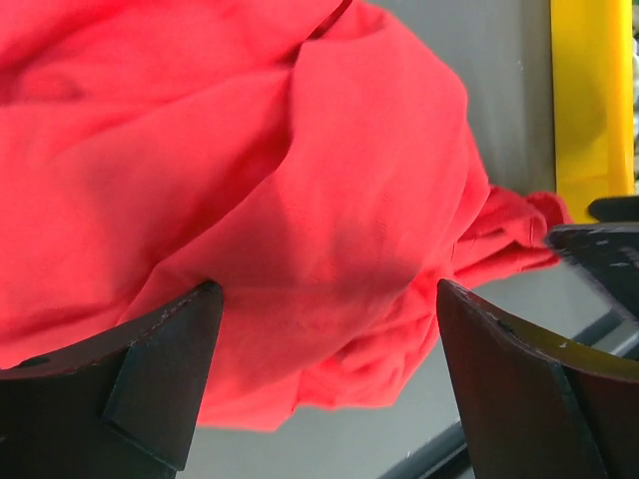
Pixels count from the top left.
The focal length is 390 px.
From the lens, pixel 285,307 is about 14.9cm away.
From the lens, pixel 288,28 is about 16.2cm away.
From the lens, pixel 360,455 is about 25.5cm away.
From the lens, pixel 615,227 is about 18.8cm away.
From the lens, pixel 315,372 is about 18.0cm away.
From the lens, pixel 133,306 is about 13.8cm away.
